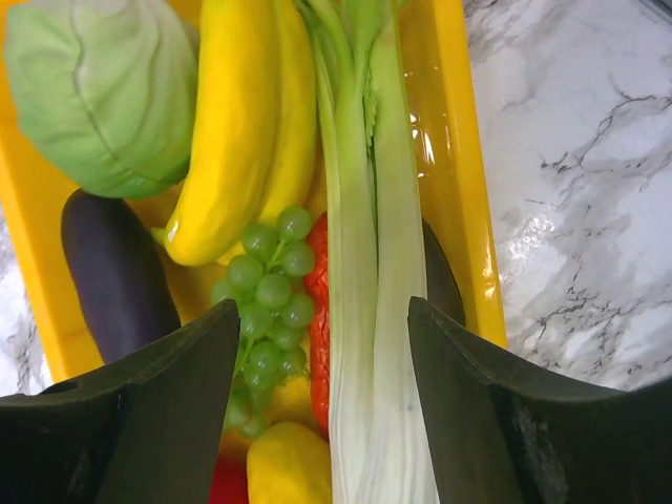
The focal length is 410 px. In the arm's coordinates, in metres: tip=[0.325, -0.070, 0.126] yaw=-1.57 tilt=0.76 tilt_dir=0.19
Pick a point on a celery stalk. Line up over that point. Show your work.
Celery stalk: pixel (383, 316)
Where the gripper would land: (341, 286)
Offset right in the image ≈ 0.020 m
Offset up in the image ≈ -0.012 m
Image right, in the arm's axes = (cos(yaw), sin(yaw)) = (cos(-1.57), sin(-1.57)) = (0.001, -1.000)
Image up, in the arm's axes = (-sin(yaw), cos(yaw)) = (1.000, 0.001)
Move = offset right * image right + offset up * image up = 0.020 * (0.001, -1.000) + (-0.012) * (1.000, 0.001) = (-0.012, -0.020) m
Target = tip + move = (0.325, -0.070) + (-0.012, -0.020) = (0.313, -0.090) m
Distance to move = sqrt((-0.012)^2 + (-0.020)^2) = 0.023 m
Lined up before moving (within 0.02 m)? 0.023 >= 0.02, so no
